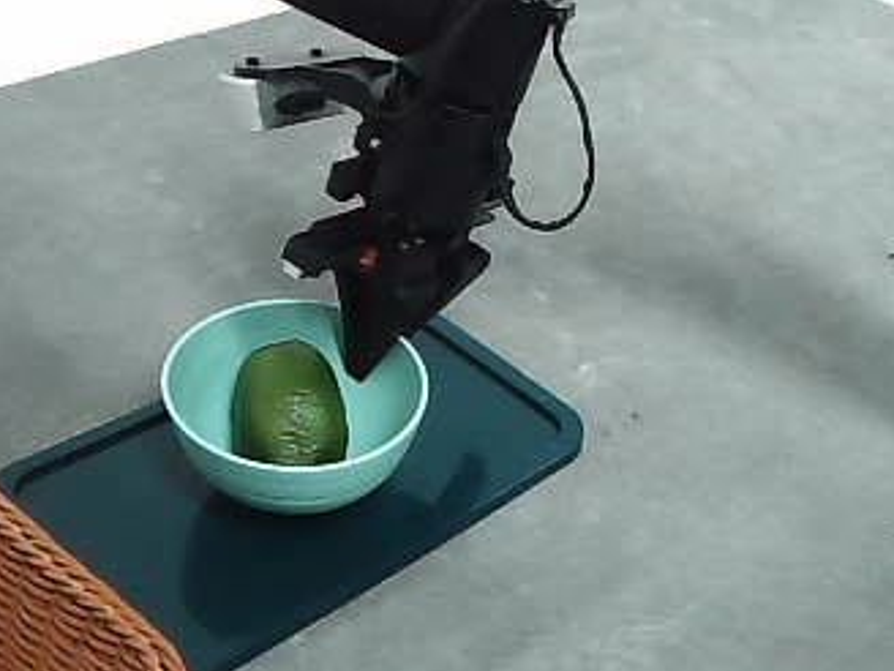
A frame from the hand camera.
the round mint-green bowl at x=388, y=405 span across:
120 mm
